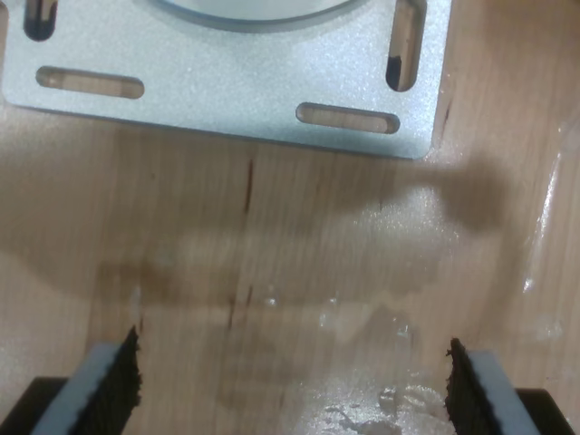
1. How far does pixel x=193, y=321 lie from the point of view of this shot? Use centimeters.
16.7
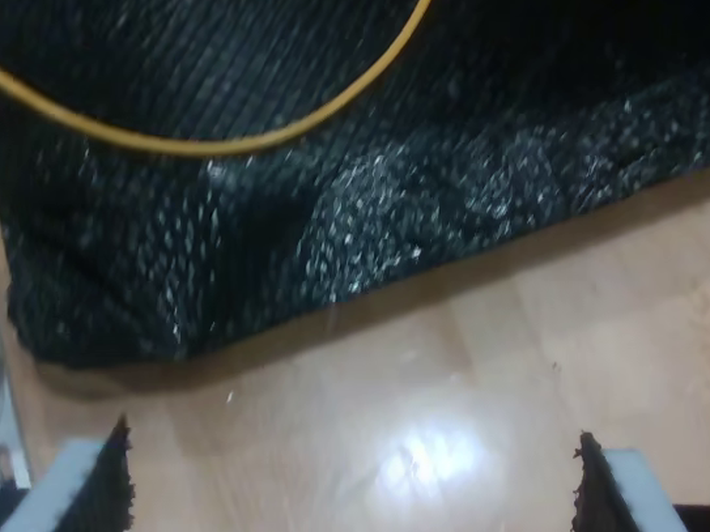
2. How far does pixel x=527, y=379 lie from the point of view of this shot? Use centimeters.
47.6
